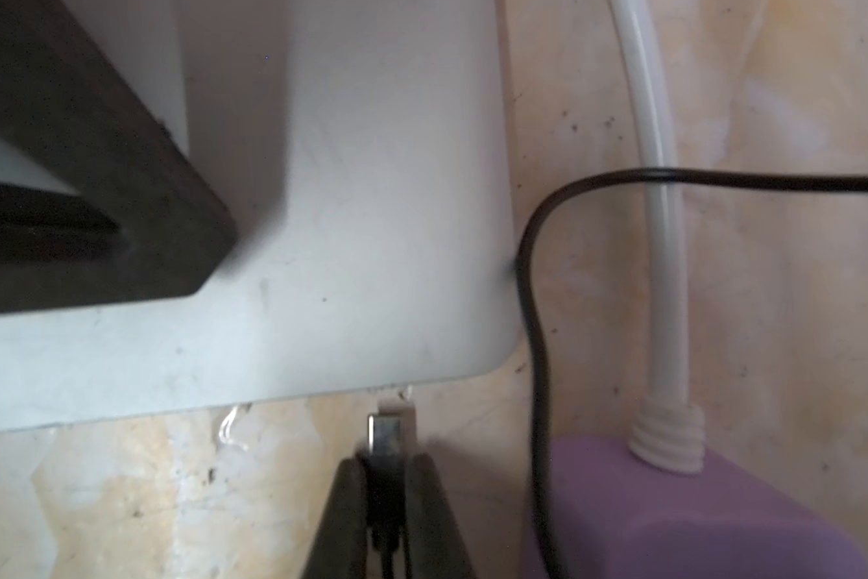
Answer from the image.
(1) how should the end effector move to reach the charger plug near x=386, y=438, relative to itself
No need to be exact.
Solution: right by 1 mm, up by 9 mm, forward by 7 mm
